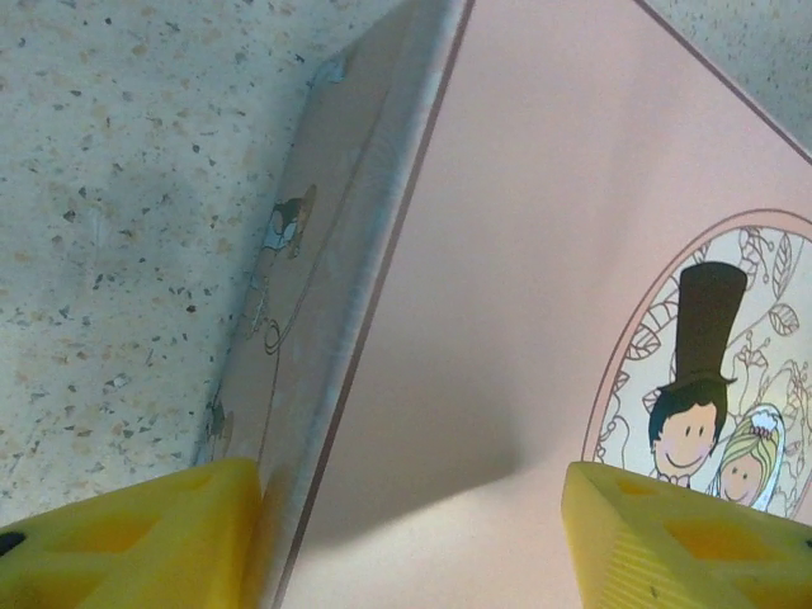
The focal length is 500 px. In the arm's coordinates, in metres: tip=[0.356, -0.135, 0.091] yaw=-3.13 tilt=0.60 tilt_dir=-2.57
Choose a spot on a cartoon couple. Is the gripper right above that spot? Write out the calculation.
Cartoon couple: at (689, 412)
Spot straight below the gripper: (412, 485)
Gap right in the picture ~ 0.075 m
Gap up in the picture ~ 0.001 m
Picture right, in the arm's axes = (cos(yaw), sin(yaw)) = (cos(-3.13), sin(-3.13)) = (-1.000, -0.012)
Picture up, in the arm's axes = (-sin(yaw), cos(yaw)) = (0.012, -1.000)
Move = gap right * picture right + gap up * picture up = 0.075 * (-1.000, -0.012) + 0.001 * (0.012, -1.000) = (-0.075, -0.002) m
New position = tip + move = (0.356, -0.135) + (-0.075, -0.002) = (0.281, -0.137) m
Distance to move = sqrt((-0.075)**2 + (-0.002)**2) = 0.075 m
Lined up (within 0.02 m)? 0.075 >= 0.02, so no
